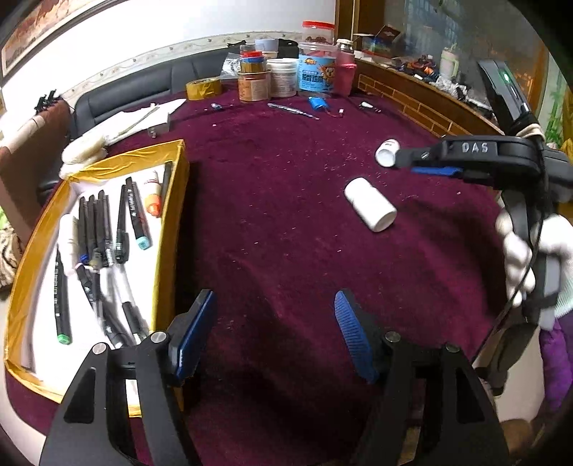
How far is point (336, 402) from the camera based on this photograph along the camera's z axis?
0.393 ft

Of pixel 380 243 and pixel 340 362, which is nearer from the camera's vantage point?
pixel 340 362

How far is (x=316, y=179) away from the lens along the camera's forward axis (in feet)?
0.906

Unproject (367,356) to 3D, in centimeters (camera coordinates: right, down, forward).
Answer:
(3.4, 4.5, 6.8)

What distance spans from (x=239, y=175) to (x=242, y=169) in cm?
1.4

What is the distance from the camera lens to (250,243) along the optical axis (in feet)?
0.688

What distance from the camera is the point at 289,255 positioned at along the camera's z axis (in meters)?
0.202

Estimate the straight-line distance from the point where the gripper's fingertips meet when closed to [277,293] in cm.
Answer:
4.9

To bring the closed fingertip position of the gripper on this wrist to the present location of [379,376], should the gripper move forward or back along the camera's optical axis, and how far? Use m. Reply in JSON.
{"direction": "back", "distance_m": 0.071}

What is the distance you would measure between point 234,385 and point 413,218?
0.262 meters

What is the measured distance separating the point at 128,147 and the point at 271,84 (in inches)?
14.87

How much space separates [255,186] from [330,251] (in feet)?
0.401

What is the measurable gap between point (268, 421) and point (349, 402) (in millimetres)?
59

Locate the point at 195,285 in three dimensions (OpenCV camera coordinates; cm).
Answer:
(-6.9, 4.3, 17.9)

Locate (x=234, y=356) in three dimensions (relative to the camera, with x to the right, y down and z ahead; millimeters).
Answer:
(-30, 88, 143)

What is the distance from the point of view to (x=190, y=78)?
1.112 m

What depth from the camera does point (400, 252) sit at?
8.05 inches

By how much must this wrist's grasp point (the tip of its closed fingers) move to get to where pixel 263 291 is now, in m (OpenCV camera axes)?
(-0.009, 0.011, 0.048)

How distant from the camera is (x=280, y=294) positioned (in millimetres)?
177

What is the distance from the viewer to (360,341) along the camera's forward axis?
0.077 metres

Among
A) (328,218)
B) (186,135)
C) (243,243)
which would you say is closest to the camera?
(243,243)

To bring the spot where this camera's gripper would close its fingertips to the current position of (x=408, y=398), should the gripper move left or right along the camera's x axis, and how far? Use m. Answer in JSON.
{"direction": "right", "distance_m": 0.039}

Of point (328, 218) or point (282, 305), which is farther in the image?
point (328, 218)

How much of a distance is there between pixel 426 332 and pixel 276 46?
0.742m

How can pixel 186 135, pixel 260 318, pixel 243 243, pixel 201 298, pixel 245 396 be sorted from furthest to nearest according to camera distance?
pixel 186 135, pixel 243 243, pixel 260 318, pixel 245 396, pixel 201 298

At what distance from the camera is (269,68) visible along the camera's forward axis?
43.9 centimetres

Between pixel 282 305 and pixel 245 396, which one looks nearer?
pixel 245 396
